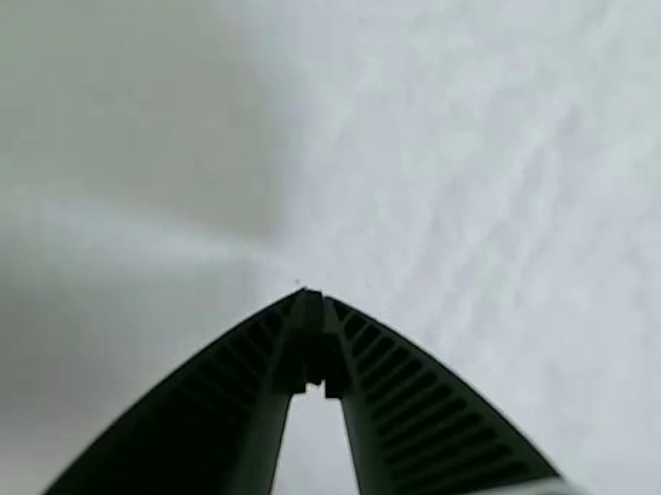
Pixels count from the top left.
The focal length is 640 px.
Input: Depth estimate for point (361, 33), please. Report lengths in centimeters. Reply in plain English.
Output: The camera is separated from point (361, 33) by 11 cm.
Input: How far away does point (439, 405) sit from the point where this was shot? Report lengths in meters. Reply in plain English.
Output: The range from the camera to point (439, 405) is 0.10 m.
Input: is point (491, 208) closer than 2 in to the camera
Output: No.
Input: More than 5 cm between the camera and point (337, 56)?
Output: Yes.
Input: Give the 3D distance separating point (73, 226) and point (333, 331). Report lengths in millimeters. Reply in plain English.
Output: In the real scene, point (73, 226) and point (333, 331) are separated by 57 mm, point to point.
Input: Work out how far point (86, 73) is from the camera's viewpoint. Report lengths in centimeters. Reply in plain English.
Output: The z-distance from the camera to point (86, 73) is 12 cm.
